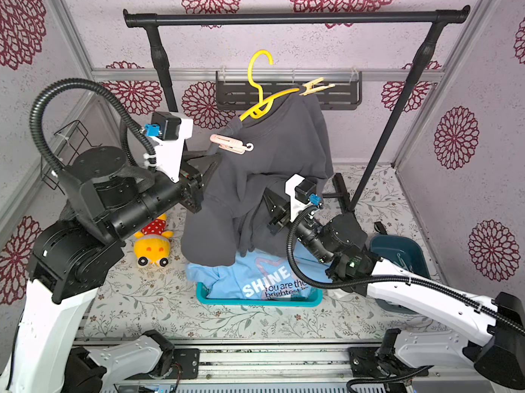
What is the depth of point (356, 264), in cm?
52.9
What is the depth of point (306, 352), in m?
0.788
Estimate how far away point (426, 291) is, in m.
0.463
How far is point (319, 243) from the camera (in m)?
0.533
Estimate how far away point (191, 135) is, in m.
0.390
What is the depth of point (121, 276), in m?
0.919
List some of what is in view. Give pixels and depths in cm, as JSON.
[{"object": "teal laundry basket", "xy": [314, 302], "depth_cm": 76.3}]
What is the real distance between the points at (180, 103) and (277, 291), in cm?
74.8
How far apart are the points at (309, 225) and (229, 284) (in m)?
0.365
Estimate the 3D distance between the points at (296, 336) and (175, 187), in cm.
61.7
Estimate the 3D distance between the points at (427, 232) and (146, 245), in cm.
102.9
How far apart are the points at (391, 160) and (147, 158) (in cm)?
120.0
